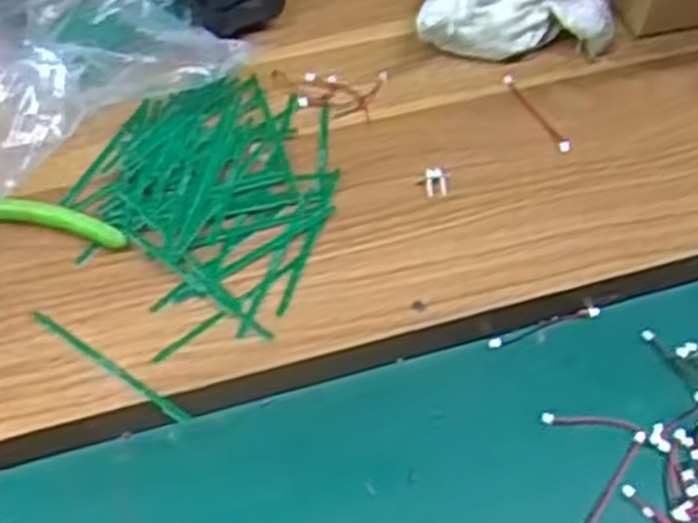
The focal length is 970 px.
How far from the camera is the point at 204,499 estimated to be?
40.5 cm

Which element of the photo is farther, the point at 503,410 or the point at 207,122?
the point at 207,122

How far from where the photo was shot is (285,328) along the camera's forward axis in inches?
16.85

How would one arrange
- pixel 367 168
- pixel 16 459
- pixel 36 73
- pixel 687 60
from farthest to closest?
1. pixel 687 60
2. pixel 367 168
3. pixel 36 73
4. pixel 16 459

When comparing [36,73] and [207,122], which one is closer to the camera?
[36,73]

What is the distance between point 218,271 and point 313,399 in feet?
0.23

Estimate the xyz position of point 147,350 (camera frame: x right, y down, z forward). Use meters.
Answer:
(-0.086, 0.038, 0.414)

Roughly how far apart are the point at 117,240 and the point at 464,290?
0.525 feet

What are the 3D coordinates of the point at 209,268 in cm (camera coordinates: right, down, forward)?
(-6.3, 0.3, 43.9)

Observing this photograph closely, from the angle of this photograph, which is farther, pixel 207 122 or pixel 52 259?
pixel 207 122

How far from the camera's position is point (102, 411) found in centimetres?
40.1

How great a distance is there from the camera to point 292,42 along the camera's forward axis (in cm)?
53.5

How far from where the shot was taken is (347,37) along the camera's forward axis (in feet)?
1.77

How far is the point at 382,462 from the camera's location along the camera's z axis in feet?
1.38

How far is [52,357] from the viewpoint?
0.41 m

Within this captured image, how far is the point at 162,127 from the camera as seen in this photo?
1.579 feet

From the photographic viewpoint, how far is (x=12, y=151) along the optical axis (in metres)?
0.43

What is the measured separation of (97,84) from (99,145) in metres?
0.03

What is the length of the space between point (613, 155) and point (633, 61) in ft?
0.22

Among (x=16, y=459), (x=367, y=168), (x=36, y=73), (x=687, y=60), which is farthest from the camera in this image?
(x=687, y=60)

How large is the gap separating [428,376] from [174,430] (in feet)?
0.39

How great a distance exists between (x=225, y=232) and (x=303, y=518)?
0.440 feet

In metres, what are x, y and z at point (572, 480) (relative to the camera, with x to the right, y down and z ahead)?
(0.097, 0.095, 0.422)
